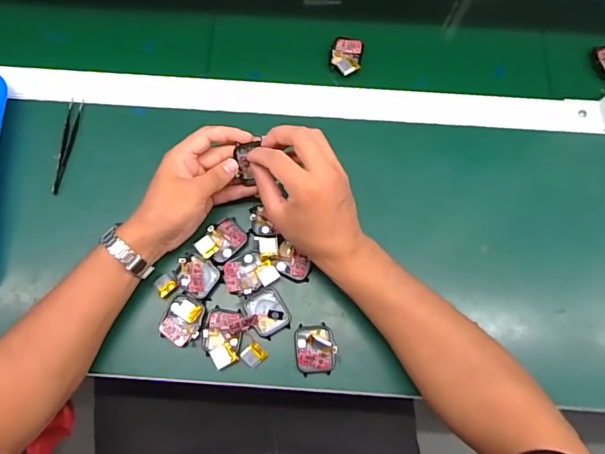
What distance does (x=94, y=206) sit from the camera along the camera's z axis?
0.481 metres

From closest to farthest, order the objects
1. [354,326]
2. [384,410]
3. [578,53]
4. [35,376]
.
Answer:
[35,376] → [354,326] → [578,53] → [384,410]

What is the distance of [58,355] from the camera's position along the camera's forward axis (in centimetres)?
37.5

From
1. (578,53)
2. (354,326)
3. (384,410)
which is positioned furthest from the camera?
(384,410)

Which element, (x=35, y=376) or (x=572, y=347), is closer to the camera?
(x=35, y=376)

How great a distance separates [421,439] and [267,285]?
1.324ft

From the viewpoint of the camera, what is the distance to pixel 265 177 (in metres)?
0.416

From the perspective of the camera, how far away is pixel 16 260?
447 mm

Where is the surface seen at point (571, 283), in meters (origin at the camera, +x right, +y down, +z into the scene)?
(0.277, 0.058, 0.490)

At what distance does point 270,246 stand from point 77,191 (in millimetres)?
223

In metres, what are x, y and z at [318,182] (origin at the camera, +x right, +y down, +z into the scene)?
(0.013, -0.038, 0.384)

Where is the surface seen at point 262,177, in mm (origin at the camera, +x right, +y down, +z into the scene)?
(-37, -46, 419)

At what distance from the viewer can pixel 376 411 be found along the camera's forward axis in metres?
0.633

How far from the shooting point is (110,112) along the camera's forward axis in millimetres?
500

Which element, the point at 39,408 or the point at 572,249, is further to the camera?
the point at 572,249

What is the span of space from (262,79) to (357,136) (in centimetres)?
14.6

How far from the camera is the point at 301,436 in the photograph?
24.11 inches

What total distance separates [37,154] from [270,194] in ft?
0.871

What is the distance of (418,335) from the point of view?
0.397 m

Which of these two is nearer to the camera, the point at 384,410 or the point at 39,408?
the point at 39,408

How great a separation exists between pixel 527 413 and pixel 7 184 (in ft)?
1.731

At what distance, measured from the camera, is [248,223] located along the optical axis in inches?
18.58

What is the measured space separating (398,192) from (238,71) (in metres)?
0.243
